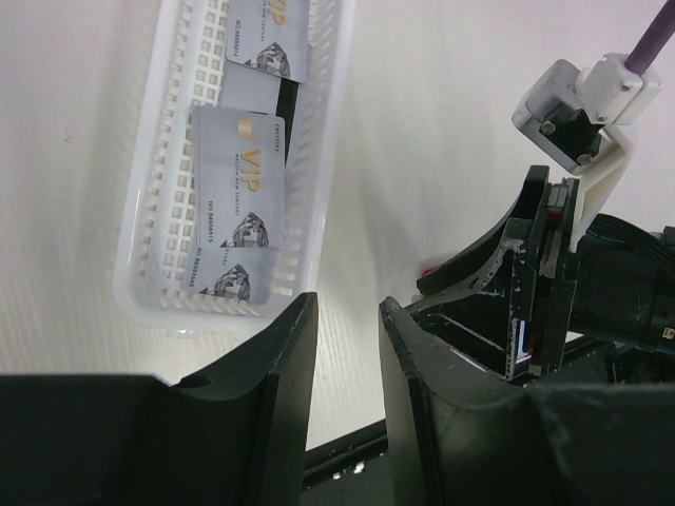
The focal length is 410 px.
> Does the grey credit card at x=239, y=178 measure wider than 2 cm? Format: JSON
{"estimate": true}
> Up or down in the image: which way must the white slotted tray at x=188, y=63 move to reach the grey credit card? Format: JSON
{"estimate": "down"}
